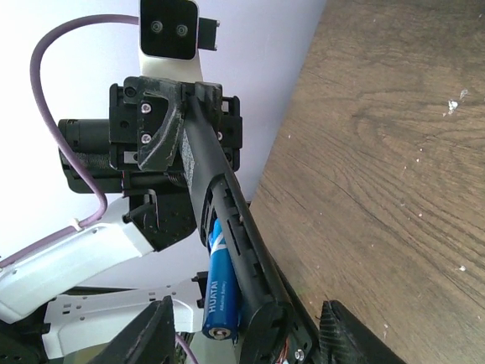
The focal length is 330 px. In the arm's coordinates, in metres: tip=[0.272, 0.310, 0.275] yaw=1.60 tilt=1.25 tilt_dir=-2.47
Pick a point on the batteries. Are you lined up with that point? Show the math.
Batteries: pixel (222, 285)
Spot straight below the gripper: right of the image
Error right in the image: about -0.006 m
Error up in the image: about 0.010 m
Image right, in the arm's axes = (cos(yaw), sin(yaw)) = (cos(1.60), sin(1.60)) = (-0.029, 1.000)
Image up, in the arm's axes = (-sin(yaw), cos(yaw)) = (-1.000, -0.029)
Move = error right * image right + error up * image up = -0.006 * (-0.029, 1.000) + 0.010 * (-1.000, -0.029) = (-0.010, -0.006) m
New position = tip + move = (0.272, 0.310) + (-0.010, -0.006) = (0.262, 0.304) m
Distance to move = sqrt((-0.010)^2 + (-0.006)^2) = 0.012 m
Lined up (within 0.02 m)? 0.012 < 0.02, so yes
